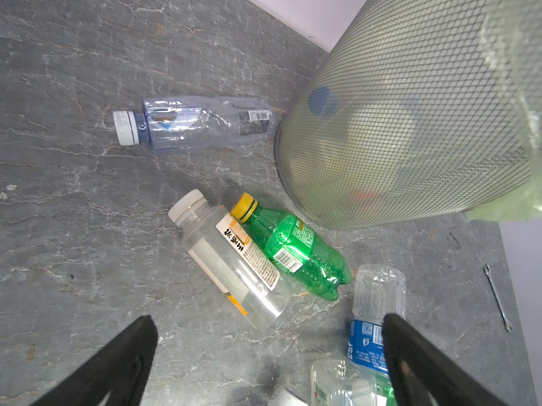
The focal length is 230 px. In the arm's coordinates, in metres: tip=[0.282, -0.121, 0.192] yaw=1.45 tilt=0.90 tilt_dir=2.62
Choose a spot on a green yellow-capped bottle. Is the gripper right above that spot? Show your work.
Green yellow-capped bottle: pixel (294, 246)
Going straight down, the gripper lands at: (186, 305)
Gap right in the picture ≈ 0.099 m
Gap up in the picture ≈ 0.056 m
Picture right, in the arm's axes = (cos(yaw), sin(yaw)) = (cos(1.45), sin(1.45)) = (0.121, 0.993)
Picture up, in the arm's axes = (-sin(yaw), cos(yaw)) = (-0.993, 0.121)
Move = gap right × picture right + gap up × picture up = 0.099 × (0.121, 0.993) + 0.056 × (-0.993, 0.121) = (-0.044, 0.105) m
New position = tip + move = (0.282, -0.121) + (-0.044, 0.105) = (0.238, -0.016) m
Distance to move = √((-0.044)² + 0.105²) = 0.114 m
Lined up (within 0.02 m)? 0.114 ≥ 0.02, so no
